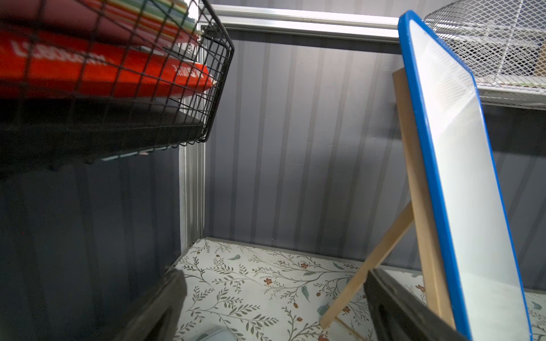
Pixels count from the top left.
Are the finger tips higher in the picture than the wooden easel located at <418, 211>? no
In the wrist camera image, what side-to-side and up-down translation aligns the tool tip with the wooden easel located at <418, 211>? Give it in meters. right 0.092 m; up 0.011 m
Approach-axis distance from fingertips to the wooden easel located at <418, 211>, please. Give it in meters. ~0.035 m
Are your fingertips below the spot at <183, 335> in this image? no
